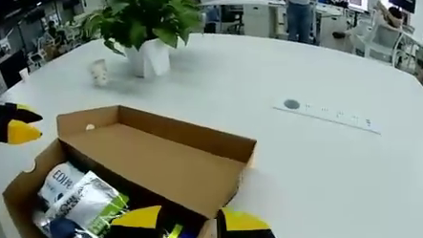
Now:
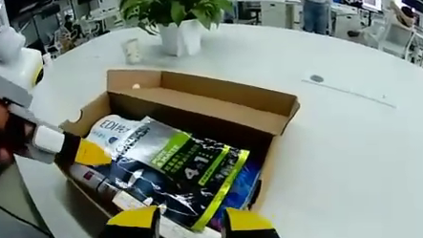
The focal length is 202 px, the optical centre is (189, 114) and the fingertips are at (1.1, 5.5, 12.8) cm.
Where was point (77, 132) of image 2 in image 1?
[31, 184]
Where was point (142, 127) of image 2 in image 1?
[84, 186]
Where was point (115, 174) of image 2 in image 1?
[59, 236]
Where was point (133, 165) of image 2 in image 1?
[73, 229]
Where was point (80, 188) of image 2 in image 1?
[41, 236]
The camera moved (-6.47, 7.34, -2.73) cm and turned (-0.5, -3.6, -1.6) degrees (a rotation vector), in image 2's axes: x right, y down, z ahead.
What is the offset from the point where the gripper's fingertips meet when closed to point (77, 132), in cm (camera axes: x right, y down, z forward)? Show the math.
Same point in image 1: (31, 184)
Lens distortion: too large to triangulate
Depth ≈ 29.7 cm
Right of the camera ≈ -18.5 cm
Down from the camera ≈ 2.9 cm
From the fingertips = (right, down, depth) - fingertips = (-18.5, 2.9, 29.7) - (1.1, 5.5, 12.8) = (-19.6, -2.6, 16.9) cm
Is that point where the fingertips would close? no
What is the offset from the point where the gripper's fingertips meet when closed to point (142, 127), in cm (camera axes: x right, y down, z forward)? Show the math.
Same point in image 1: (84, 186)
Lens distortion: too large to triangulate
Depth ≈ 27.5 cm
Right of the camera = (x - centre x) · depth / focal length = (142 - 189) · 27.5 / 202 = -6.4 cm
Down from the camera = (y - centre y) · depth / focal length = (127 - 114) · 27.5 / 202 = 1.8 cm
From the fingertips = (right, down, depth) - fingertips = (-6.4, 1.8, 27.5) - (1.1, 5.5, 12.8) = (-7.5, -3.7, 14.7) cm
Is that point where the fingertips would close? no
